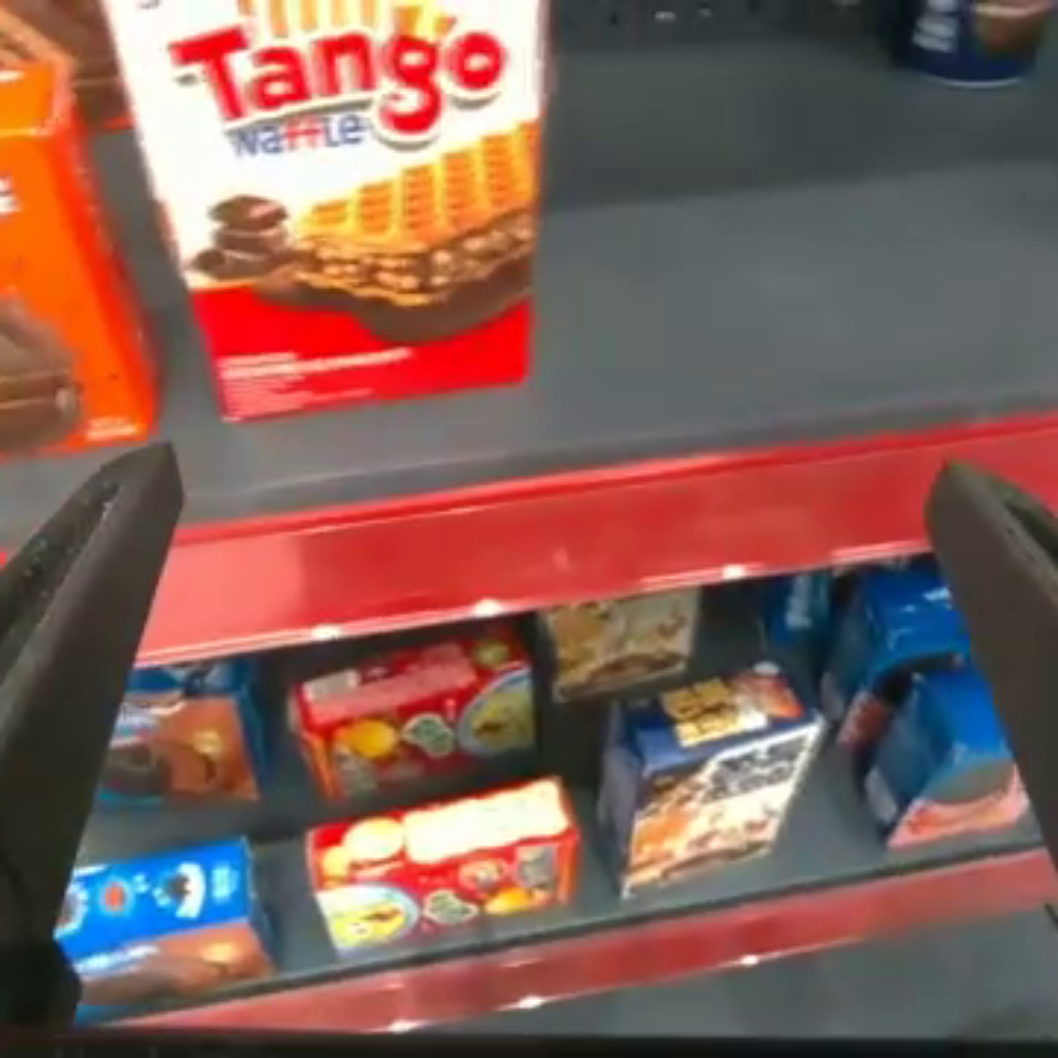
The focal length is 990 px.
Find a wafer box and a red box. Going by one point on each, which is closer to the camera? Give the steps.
Wafer box: at (336, 113), depth ≈ 22.8 cm
Red box: at (459, 862), depth ≈ 52.5 cm
Comparison: 22.8 < 52.5
Closer to the camera: wafer box
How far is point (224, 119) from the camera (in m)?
0.225
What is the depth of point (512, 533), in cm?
28.3
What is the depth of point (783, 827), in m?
0.612
